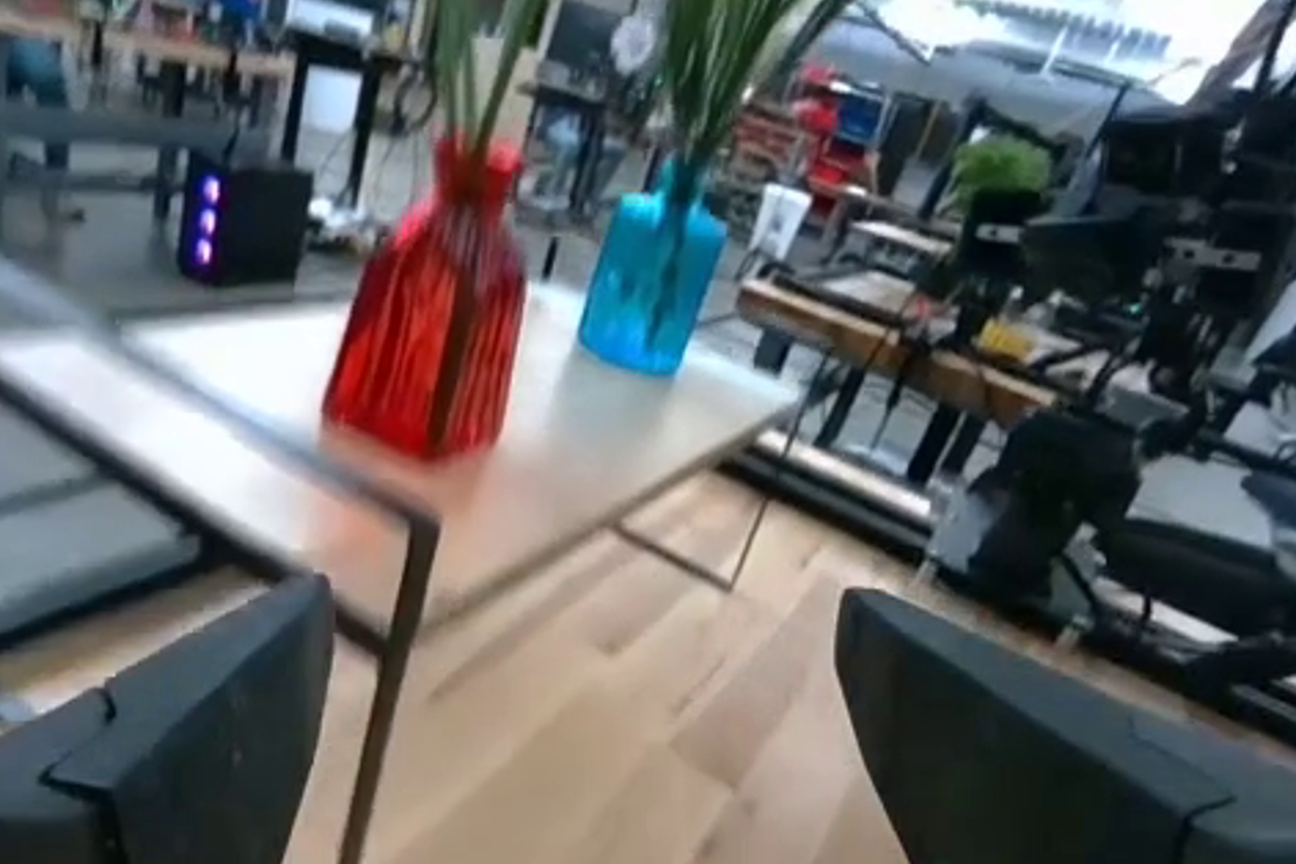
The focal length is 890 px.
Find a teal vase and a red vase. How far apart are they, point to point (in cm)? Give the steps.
Teal vase: at (667, 235), depth ~ 47.3 cm
Red vase: at (430, 345), depth ~ 30.9 cm
Offset across the image ~ 13.7 cm
Depth offset = 47.3 - 30.9 = 16.4 cm
Straight-line distance = sqrt(offset across the image**2 + depth offset**2) = sqrt(13.7**2 + 16.4**2) = 21.4 cm
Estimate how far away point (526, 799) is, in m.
0.396
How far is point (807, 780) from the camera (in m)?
0.455
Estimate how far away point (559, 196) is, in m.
5.846
